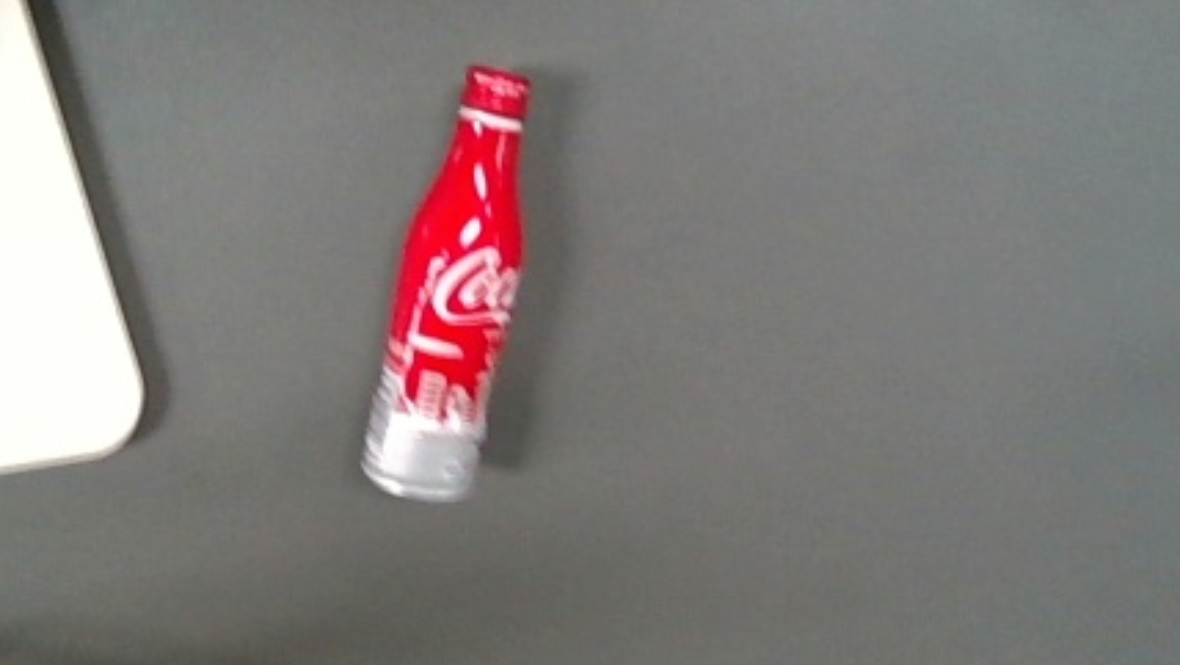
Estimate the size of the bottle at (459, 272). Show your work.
Actual size ≈ 18.8 cm
Edges: (414, 499), (501, 69)
Apparent size = sqrt((501 - 414)^2 + (499 - 69)^2) = 439 px
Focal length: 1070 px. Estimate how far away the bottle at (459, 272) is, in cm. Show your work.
Depth = focal length * actual size / apparent size = 1070 * 18.8 / 439 = 45.8 cm
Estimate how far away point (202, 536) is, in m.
0.541
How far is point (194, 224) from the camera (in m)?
0.493
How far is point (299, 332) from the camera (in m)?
0.506
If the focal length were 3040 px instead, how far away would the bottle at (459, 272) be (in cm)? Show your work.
Depth = focal length * actual size / apparent size = 3040 * 18.8 / 439 = 130.2 cm
